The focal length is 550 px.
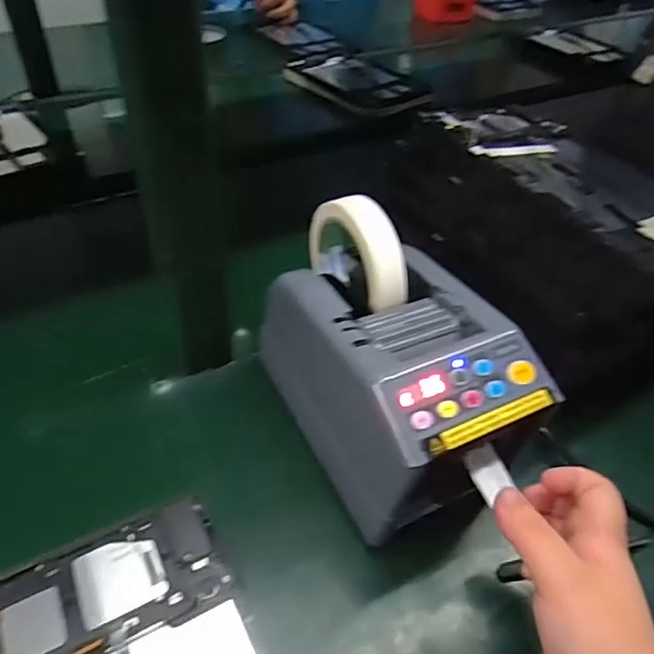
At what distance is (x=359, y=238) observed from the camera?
34.9cm

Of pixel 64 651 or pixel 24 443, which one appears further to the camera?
pixel 24 443

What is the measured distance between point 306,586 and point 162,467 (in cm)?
15.8

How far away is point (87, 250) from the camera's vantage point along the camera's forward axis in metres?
0.843

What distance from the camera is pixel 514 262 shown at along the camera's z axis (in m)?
0.415

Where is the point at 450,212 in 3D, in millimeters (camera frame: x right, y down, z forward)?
(106, -98, 467)

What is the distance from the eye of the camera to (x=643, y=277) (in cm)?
36.5

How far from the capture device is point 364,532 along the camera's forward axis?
1.171ft

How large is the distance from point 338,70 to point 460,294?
2.711ft

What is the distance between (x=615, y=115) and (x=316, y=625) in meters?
0.491

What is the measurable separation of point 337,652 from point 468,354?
0.193 metres

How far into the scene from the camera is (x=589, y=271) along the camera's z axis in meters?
0.378

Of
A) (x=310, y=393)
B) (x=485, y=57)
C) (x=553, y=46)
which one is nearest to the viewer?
(x=310, y=393)

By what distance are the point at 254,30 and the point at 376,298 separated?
1.085 m

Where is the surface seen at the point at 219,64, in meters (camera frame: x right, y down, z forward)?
(-0.220, -0.535, 1.114)

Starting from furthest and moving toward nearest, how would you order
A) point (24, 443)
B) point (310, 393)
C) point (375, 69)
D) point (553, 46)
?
point (553, 46) > point (375, 69) > point (24, 443) > point (310, 393)

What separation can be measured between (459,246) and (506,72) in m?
1.380

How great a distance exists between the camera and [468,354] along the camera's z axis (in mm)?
313

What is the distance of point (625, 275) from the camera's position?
367 mm

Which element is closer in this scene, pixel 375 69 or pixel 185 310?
pixel 185 310

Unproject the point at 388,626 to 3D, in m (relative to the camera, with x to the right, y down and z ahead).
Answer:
(0.038, 0.186, 0.338)

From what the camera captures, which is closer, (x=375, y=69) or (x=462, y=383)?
(x=462, y=383)

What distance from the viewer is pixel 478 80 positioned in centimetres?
169.3
